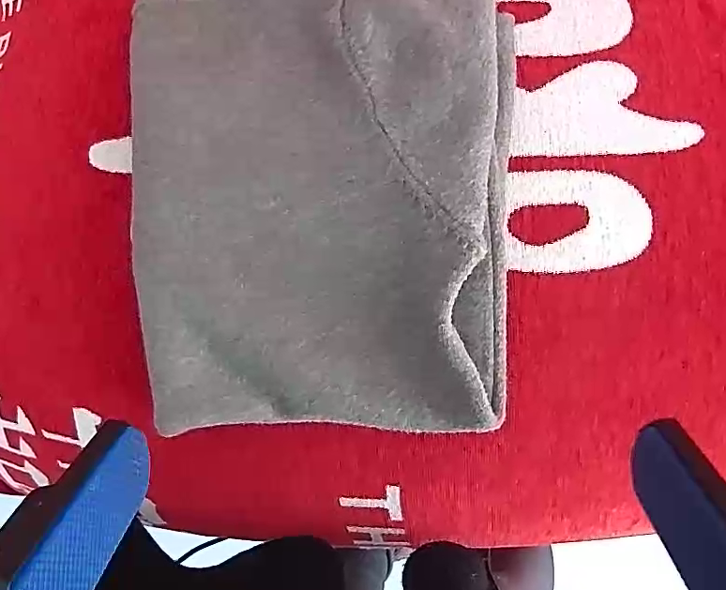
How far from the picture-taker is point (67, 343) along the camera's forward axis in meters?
0.364

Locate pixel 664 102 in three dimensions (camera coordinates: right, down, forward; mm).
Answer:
(178, -112, 294)

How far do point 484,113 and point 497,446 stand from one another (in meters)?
0.182

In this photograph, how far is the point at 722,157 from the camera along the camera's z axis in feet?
0.938

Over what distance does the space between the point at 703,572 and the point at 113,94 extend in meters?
0.416

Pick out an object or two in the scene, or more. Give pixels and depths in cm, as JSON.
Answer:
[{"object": "small grey fleece garment", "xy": [309, 204], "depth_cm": 27.7}, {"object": "red cover", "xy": [685, 371], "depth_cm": 29.1}]

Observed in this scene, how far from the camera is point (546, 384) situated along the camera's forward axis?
30.4 centimetres

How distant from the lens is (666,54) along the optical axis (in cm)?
29.6

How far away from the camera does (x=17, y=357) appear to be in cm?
37.8

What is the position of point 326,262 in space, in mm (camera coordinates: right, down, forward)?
(-17, -16, 276)

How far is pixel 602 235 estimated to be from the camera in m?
0.296

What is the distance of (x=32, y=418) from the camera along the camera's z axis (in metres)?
0.379

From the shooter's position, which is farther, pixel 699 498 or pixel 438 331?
pixel 438 331

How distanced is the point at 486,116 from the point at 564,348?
0.131 meters

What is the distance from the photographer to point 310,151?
0.912 feet

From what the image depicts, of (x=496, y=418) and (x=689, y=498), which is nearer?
(x=689, y=498)

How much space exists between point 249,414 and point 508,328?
147 mm

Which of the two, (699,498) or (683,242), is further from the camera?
(683,242)
